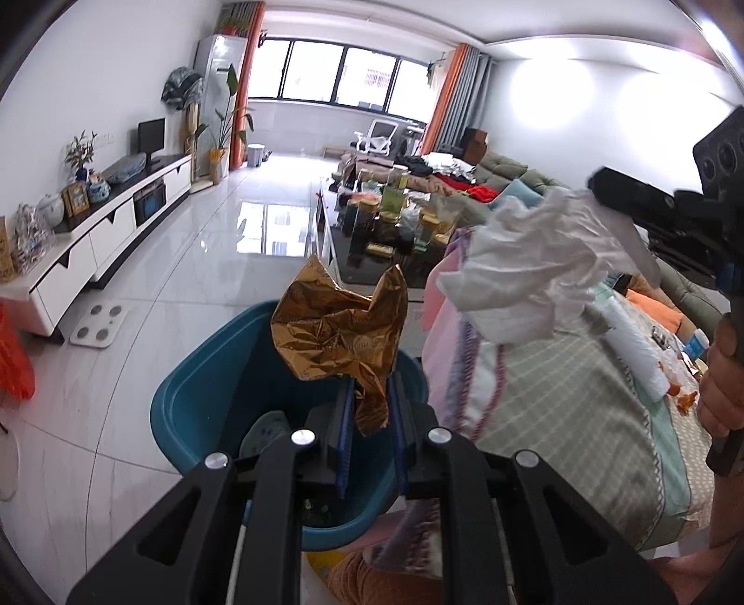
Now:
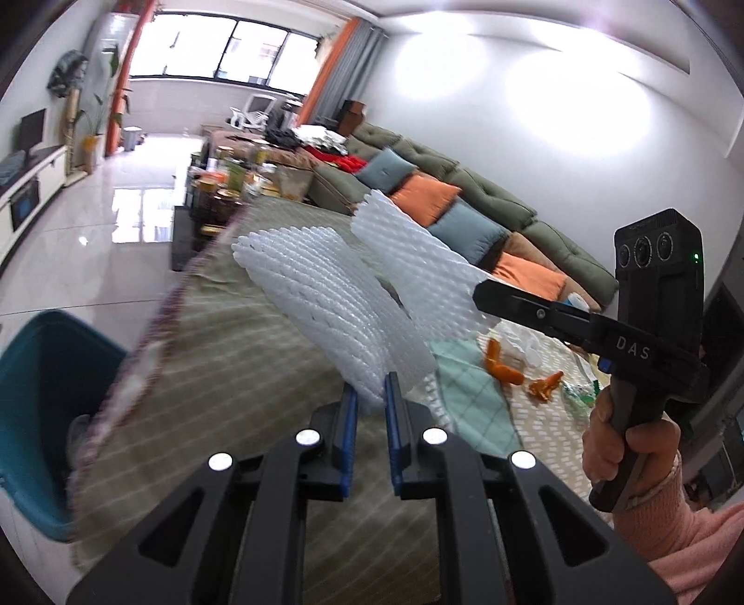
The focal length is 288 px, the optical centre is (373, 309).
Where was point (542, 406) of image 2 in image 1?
[684, 417]
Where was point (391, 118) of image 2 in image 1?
[514, 148]
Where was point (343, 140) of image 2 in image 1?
[470, 168]
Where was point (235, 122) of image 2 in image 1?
[360, 146]
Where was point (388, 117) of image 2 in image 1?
[510, 147]
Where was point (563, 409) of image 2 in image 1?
[694, 423]
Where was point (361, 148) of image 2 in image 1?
[490, 177]
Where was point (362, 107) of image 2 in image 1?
[485, 136]
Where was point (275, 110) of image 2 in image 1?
[397, 136]
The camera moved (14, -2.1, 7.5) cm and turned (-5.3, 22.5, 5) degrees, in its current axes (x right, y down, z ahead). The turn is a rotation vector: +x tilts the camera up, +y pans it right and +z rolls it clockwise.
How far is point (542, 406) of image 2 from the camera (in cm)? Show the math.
In image 1: (684, 417)
Lens distortion: too large to triangulate
Depth ≈ 26.9 cm
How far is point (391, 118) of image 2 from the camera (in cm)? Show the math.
In image 1: (514, 148)
Lens distortion: too large to triangulate
Depth ≈ 255.6 cm
